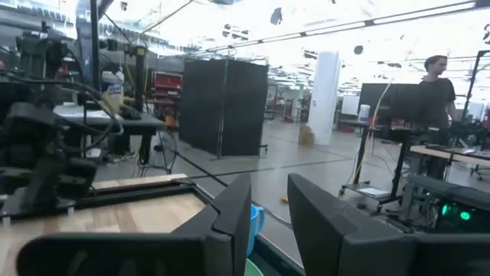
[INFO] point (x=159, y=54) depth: 5.46 m
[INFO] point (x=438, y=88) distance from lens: 2.73 m
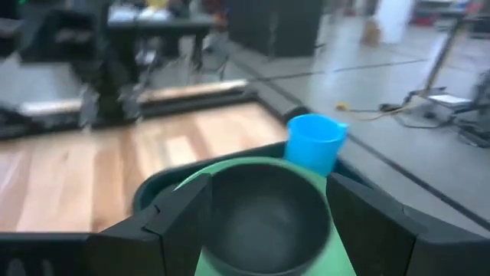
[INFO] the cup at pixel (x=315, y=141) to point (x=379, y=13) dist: 6.10 m
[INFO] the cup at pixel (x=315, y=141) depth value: 0.37 m
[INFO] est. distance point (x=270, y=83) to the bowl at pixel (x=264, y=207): 3.15 m
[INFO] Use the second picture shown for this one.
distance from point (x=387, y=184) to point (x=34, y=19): 2.00 m
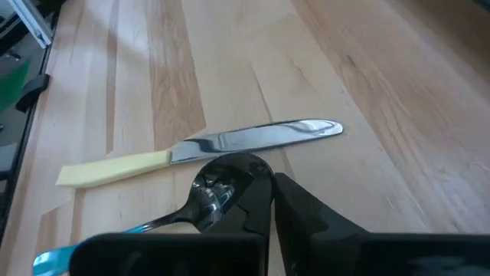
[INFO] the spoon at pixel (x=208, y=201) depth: 0.13 m
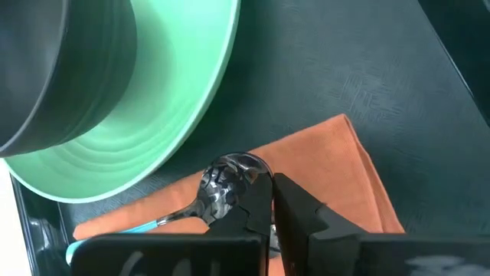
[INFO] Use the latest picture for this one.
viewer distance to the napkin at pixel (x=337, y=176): 0.13 m
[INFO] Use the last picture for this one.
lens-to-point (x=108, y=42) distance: 0.12 m
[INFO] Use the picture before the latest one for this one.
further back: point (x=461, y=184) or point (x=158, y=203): point (x=158, y=203)
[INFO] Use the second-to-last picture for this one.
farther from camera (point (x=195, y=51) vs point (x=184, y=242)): point (x=195, y=51)
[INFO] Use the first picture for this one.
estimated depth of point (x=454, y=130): 2.76 m
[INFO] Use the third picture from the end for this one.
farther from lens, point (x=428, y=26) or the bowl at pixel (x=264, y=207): point (x=428, y=26)
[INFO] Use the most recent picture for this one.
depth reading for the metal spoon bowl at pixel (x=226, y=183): 0.13 m
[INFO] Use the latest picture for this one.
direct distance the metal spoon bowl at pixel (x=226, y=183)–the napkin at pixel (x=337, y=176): 0.06 m
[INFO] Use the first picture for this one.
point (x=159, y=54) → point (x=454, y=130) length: 5.33 m
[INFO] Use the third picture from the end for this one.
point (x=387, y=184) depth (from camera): 1.76 m
